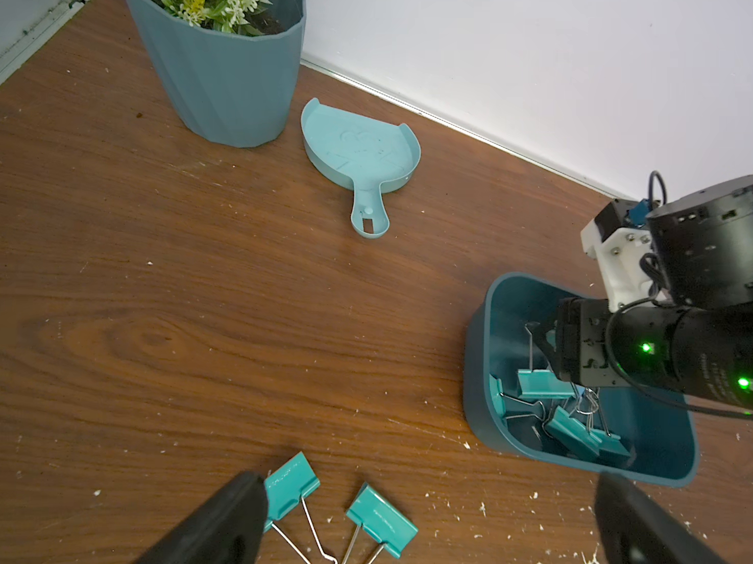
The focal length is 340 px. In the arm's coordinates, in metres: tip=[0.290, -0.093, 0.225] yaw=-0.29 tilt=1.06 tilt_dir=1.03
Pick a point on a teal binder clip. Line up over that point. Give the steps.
Teal binder clip: at (375, 516)
Where the gripper would land: (317, 491)
Error right in the image ≈ 0.047 m
Error up in the image ≈ -0.016 m
Image right, in the arm's axes = (cos(yaw), sin(yaw)) = (cos(-0.29), sin(-0.29)) = (0.958, -0.286)
Image up, in the arm's axes = (-sin(yaw), cos(yaw)) = (0.286, 0.958)
Move = error right * image right + error up * image up = 0.047 * (0.958, -0.286) + (-0.016) * (0.286, 0.958) = (0.040, -0.029) m
Goal = tip + move = (0.290, -0.093) + (0.040, -0.029) = (0.330, -0.122) m
Distance to move = sqrt(0.040^2 + (-0.029)^2) = 0.049 m
Lined up already (within 0.02 m)? 0.049 >= 0.02, so no
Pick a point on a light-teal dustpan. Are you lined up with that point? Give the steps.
Light-teal dustpan: at (365, 153)
Where the gripper would land: (317, 491)
Error right in the image ≈ 0.007 m
Error up in the image ≈ 0.342 m
Image right, in the arm's axes = (cos(yaw), sin(yaw)) = (cos(-0.29), sin(-0.29)) = (0.958, -0.286)
Image up, in the arm's axes = (-sin(yaw), cos(yaw)) = (0.286, 0.958)
Move = error right * image right + error up * image up = 0.007 * (0.958, -0.286) + 0.342 * (0.286, 0.958) = (0.105, 0.326) m
Goal = tip + move = (0.290, -0.093) + (0.105, 0.326) = (0.395, 0.233) m
Distance to move = sqrt(0.105^2 + 0.326^2) = 0.342 m
Lined up (within 0.02 m)? 0.342 >= 0.02, so no
